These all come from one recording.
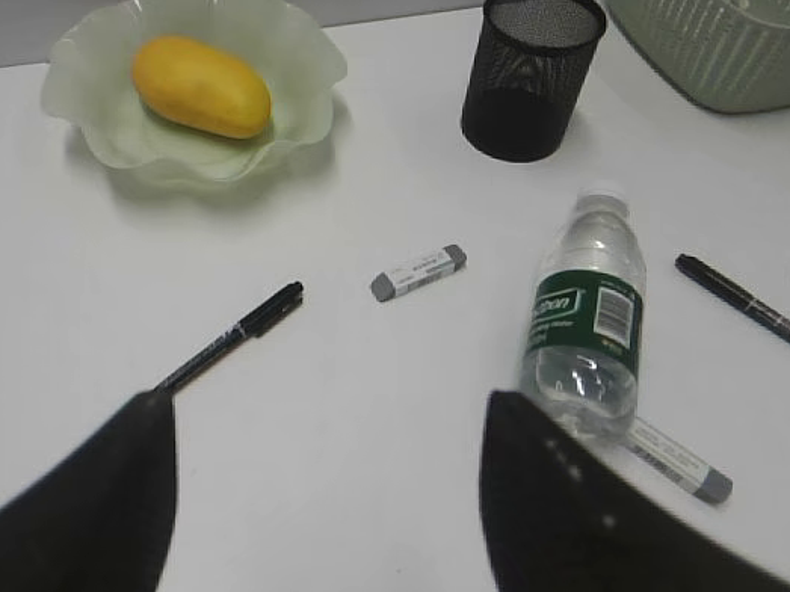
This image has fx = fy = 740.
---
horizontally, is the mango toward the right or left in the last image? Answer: left
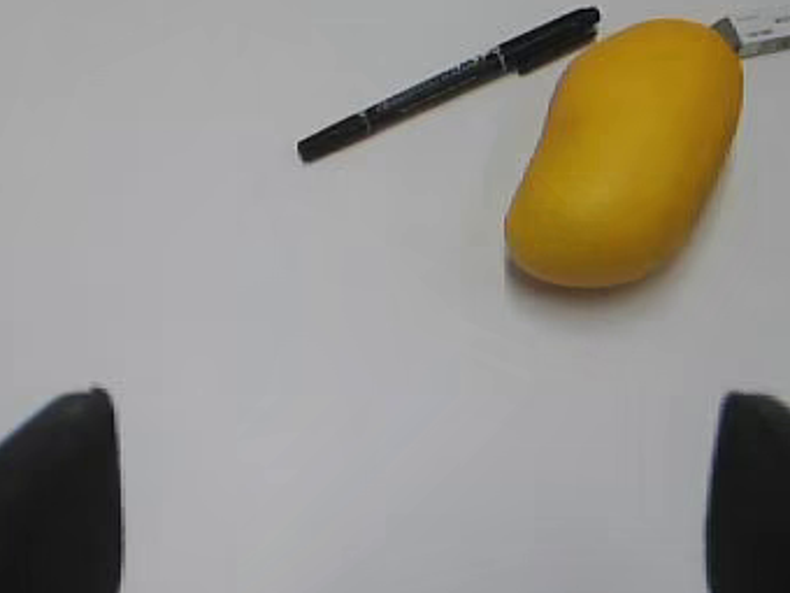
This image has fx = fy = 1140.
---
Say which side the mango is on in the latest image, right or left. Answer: right
